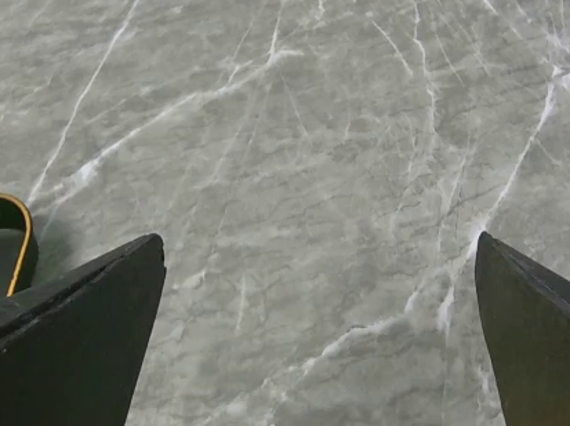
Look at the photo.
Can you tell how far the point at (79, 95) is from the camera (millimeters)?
363mm

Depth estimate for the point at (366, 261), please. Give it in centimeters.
26.2cm

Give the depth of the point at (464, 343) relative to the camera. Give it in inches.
9.2in

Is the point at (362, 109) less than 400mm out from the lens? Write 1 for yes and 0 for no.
1

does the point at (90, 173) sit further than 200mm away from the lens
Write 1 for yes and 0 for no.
1

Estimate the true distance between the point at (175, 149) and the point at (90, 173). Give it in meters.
0.051m

